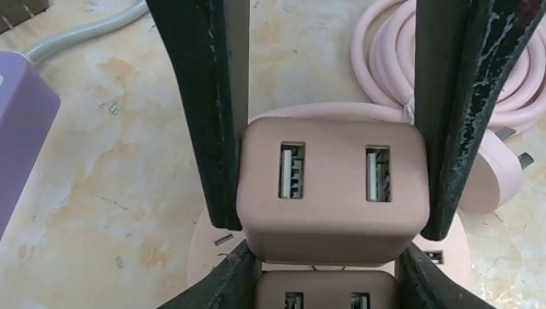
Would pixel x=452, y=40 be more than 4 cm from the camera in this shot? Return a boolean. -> true
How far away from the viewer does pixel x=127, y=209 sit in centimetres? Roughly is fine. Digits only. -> 23
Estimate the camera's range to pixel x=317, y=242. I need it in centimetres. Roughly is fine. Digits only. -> 10
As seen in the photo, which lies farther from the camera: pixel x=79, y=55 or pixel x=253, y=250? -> pixel x=79, y=55
